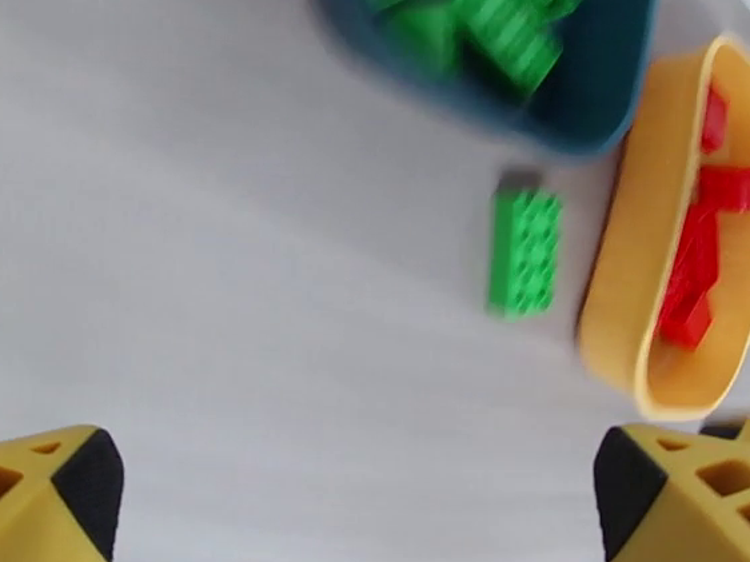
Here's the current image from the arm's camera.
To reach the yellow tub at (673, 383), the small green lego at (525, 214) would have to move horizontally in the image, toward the right.
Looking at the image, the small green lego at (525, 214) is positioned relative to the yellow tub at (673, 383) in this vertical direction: up.
